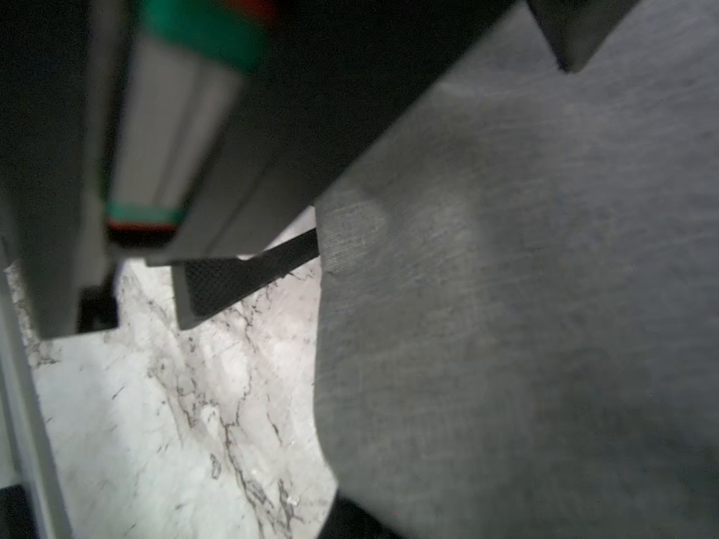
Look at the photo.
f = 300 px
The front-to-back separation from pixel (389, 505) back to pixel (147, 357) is 112 millimeters.
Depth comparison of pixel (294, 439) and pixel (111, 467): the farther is pixel (111, 467).
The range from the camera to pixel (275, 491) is 129 millimeters.
